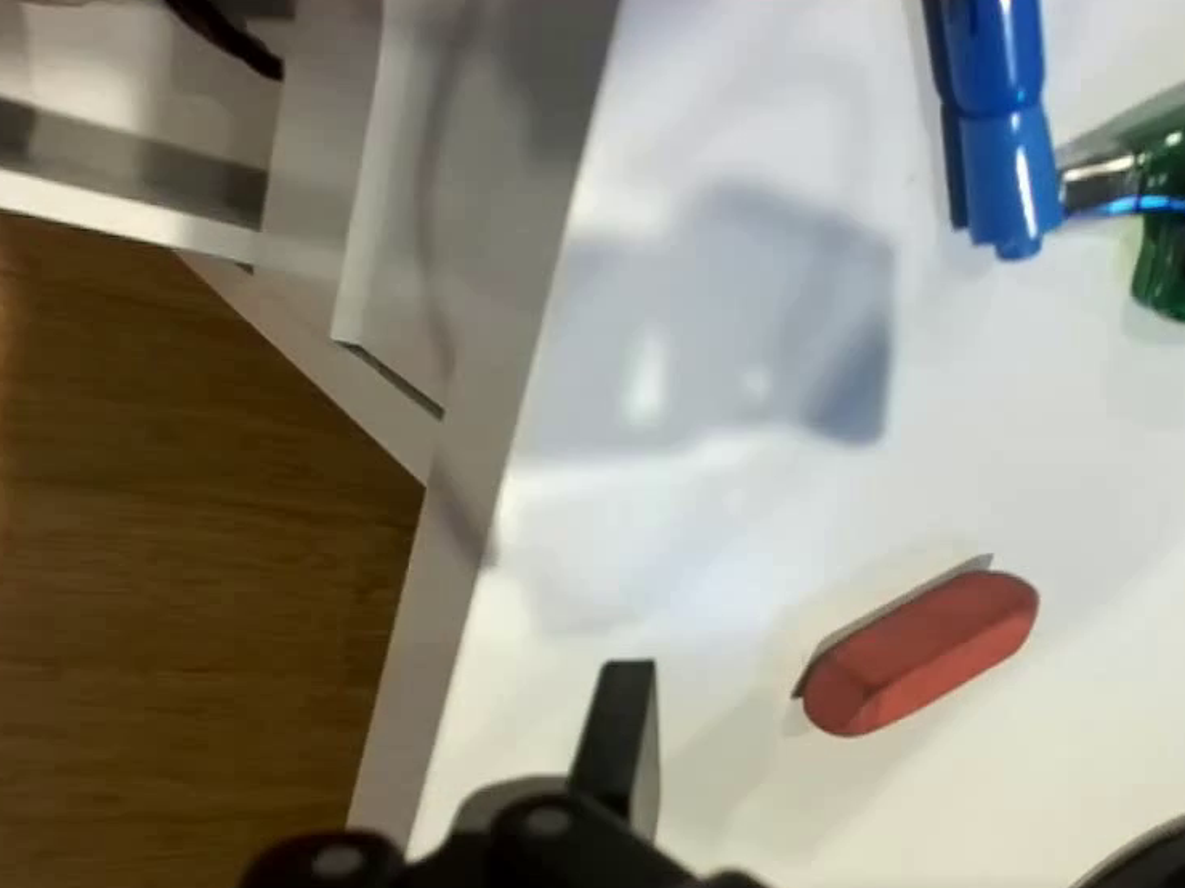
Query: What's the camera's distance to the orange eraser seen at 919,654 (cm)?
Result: 25.6 centimetres
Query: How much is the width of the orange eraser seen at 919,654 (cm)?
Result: 2.4 centimetres
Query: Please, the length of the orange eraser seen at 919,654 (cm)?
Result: 6.2 centimetres
